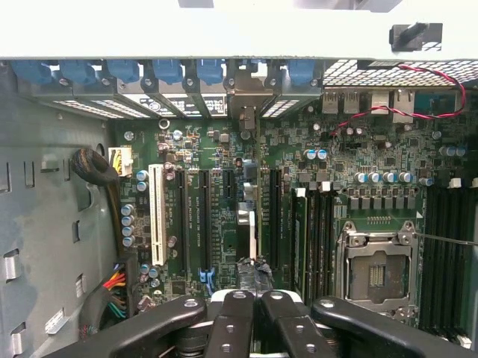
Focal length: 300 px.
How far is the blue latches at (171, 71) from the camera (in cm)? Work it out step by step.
True size ≈ 1.2 cm
Edge pixels: (154, 71), (181, 71)
Size in the image = 181 - 154 = 27 px
Depth = focal length * true size / size in the image = 300 * 1.2 / 27 = 13.3 cm
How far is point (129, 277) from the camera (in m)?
0.242
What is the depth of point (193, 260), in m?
0.264
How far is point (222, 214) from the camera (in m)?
0.261
